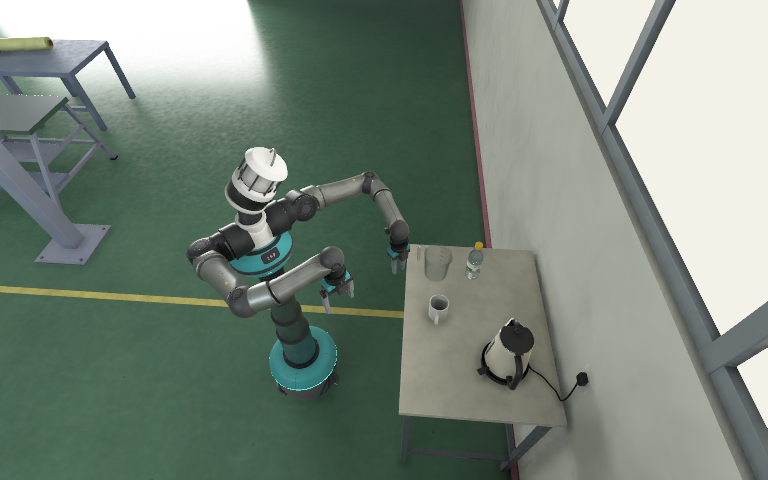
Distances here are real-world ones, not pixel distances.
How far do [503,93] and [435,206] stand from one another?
102.7 cm

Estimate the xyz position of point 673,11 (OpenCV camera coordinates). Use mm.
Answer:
(753, -595, 1050)

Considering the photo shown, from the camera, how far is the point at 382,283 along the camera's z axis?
2.91 m

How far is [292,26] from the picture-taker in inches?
228.78

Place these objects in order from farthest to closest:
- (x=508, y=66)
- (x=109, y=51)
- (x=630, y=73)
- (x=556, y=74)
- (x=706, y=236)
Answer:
(x=109, y=51)
(x=508, y=66)
(x=556, y=74)
(x=630, y=73)
(x=706, y=236)

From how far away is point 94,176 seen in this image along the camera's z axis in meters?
3.72

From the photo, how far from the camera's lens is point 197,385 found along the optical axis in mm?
2449

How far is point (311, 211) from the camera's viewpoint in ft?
4.74

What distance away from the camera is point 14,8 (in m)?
6.39

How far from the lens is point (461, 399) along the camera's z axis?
4.898 ft

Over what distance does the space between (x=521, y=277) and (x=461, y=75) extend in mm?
3694

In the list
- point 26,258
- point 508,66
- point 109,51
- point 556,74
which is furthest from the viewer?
point 109,51

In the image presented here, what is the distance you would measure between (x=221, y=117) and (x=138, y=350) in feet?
8.73

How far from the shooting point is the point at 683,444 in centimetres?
86.3

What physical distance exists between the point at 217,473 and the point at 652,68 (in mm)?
2581

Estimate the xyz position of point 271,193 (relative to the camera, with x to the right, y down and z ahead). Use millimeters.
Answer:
(-349, -144, 1253)

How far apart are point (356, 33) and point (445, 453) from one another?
5.41 meters

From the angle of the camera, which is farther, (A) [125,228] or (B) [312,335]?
(A) [125,228]

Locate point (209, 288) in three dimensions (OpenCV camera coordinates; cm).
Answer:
(-125.6, 34.9, 290.4)

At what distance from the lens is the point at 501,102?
2882mm

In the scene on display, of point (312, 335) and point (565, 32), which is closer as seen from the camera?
point (565, 32)

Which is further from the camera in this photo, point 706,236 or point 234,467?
point 234,467

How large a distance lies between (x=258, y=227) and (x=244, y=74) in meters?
4.29
